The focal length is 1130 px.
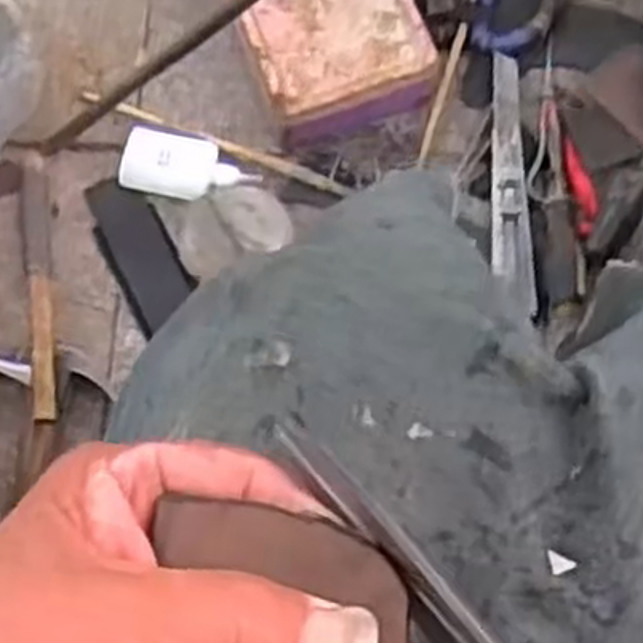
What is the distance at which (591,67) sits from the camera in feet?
2.709

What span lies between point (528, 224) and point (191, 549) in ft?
1.863

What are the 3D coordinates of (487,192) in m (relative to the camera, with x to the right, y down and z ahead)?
(0.111, -0.086, 0.790)

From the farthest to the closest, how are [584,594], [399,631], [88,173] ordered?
[88,173]
[584,594]
[399,631]

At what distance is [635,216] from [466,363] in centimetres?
47.9

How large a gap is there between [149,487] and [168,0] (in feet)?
2.144

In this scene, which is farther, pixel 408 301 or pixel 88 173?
pixel 88 173

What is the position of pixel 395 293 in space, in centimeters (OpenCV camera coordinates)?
(2.1, -0.8, 33.0)

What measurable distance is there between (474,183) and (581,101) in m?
0.093

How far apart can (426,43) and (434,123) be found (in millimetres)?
54

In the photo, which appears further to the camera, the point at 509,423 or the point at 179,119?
the point at 179,119

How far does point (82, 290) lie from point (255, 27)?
0.214 meters

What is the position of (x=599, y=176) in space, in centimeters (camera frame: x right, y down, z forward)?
(18.6, -9.6, 79.0)

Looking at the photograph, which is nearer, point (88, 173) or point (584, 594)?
point (584, 594)

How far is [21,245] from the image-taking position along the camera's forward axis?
2.560ft

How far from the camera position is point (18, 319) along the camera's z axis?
0.745 metres

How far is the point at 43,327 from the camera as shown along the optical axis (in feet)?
2.408

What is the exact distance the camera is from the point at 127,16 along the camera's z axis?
835mm

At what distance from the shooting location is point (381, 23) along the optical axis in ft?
2.587

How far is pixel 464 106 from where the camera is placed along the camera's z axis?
814mm

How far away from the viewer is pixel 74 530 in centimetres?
24.1

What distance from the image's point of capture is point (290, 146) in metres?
0.797

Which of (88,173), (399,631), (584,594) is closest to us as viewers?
(399,631)
